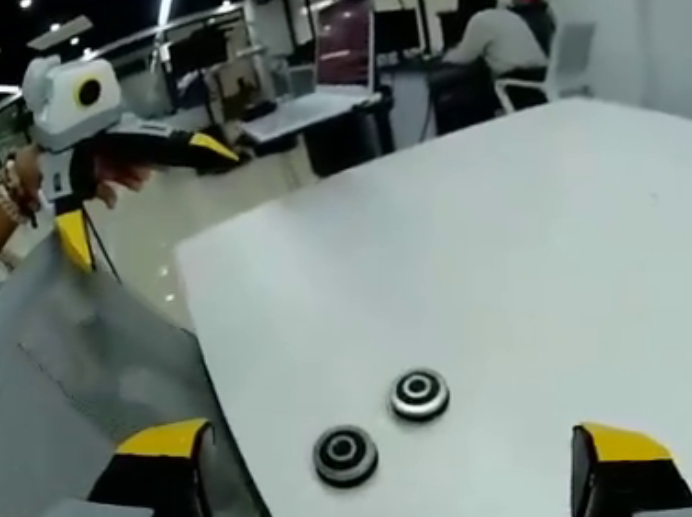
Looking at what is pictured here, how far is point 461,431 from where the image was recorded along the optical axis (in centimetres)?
24.3

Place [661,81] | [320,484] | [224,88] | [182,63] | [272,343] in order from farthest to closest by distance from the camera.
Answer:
[224,88], [182,63], [661,81], [272,343], [320,484]

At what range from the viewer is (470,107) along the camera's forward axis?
6.550 feet

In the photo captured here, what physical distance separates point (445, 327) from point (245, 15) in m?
5.596

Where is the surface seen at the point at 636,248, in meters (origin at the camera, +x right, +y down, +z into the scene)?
(0.325, -0.007, 0.350)

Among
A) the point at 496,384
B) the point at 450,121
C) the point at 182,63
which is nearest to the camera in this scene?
the point at 496,384

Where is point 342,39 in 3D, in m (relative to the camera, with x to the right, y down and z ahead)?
(-0.020, -0.486, 0.768)

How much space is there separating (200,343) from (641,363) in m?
0.411

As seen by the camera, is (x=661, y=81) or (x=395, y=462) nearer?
(x=395, y=462)

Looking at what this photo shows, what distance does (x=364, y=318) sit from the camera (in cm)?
36.8

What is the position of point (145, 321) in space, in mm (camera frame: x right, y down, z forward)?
(-205, 66, 356)

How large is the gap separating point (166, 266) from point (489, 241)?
2112mm

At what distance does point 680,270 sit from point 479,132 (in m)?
0.572

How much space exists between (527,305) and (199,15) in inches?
216.64

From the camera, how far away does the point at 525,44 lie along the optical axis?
1.670 metres

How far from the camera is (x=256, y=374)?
332mm

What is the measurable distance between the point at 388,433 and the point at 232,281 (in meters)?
0.291

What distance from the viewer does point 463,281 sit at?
1.250 feet

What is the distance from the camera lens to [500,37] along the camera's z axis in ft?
5.584

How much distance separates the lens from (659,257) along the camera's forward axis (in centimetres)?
32.6

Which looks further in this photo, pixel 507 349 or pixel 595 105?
pixel 595 105

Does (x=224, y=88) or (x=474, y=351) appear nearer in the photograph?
(x=474, y=351)

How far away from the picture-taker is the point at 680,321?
25.1 centimetres
